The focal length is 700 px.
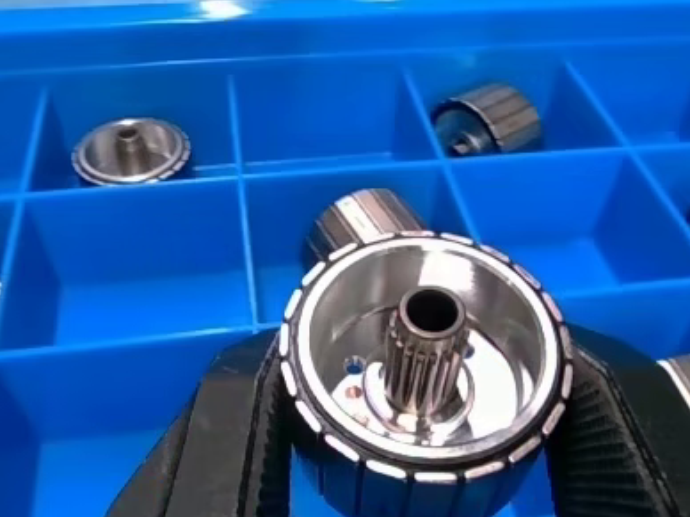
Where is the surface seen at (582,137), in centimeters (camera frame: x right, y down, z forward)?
(7.1, -3.6, 21.3)

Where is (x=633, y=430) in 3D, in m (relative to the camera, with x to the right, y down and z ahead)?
(0.030, 0.018, 0.073)

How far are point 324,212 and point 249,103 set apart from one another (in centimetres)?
5.0

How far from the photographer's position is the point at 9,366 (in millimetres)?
139

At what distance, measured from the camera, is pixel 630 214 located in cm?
19.4

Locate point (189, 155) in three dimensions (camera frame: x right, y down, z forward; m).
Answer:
(-0.044, -0.029, 0.200)

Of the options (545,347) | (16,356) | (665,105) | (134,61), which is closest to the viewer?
(545,347)

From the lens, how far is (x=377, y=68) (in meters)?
0.209

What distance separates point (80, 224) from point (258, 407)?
0.115 metres

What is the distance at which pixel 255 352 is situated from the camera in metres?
0.089

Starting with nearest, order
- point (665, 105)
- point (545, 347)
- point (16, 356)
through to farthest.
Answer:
point (545, 347) < point (16, 356) < point (665, 105)

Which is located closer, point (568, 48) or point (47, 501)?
point (47, 501)

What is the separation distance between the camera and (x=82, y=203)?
17.1 cm

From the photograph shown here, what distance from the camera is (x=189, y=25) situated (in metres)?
0.191

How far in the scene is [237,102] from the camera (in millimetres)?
205

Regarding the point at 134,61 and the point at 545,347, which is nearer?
the point at 545,347

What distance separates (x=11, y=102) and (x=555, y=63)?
0.161 meters

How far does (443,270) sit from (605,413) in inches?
1.14

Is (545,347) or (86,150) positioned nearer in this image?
(545,347)

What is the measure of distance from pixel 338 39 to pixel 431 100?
35 mm

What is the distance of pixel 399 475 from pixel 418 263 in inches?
1.21

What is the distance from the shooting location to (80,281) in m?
0.186

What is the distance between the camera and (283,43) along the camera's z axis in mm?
200
